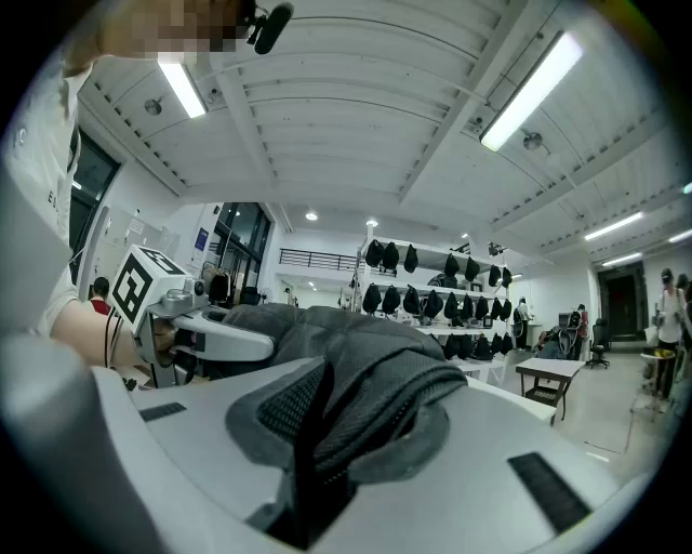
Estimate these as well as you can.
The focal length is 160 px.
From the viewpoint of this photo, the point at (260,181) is 2.21 meters away.
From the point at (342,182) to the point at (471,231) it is 2.48 meters.
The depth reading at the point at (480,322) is 1.70 meters.
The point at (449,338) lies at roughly 1.40 meters from the camera.
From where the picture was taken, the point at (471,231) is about 2.50 meters away.
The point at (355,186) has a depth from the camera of 2.23 meters.
